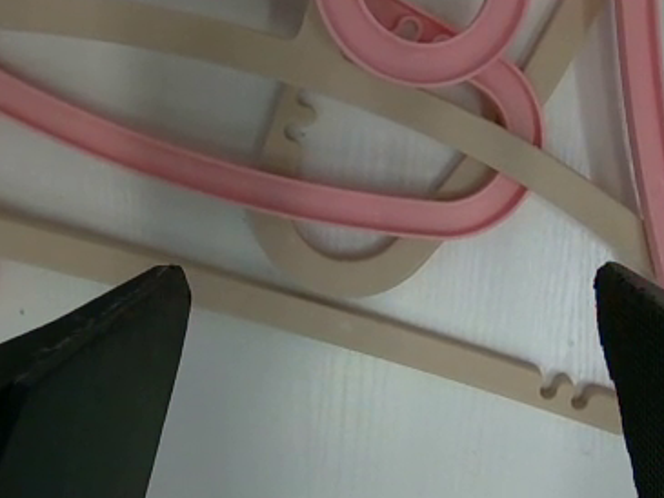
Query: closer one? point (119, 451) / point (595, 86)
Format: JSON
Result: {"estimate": "point (119, 451)"}
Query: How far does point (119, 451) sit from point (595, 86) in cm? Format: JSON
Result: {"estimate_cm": 23.6}
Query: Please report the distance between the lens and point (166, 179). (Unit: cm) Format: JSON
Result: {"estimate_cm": 28.3}
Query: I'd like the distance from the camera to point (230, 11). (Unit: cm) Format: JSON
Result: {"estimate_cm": 27.4}
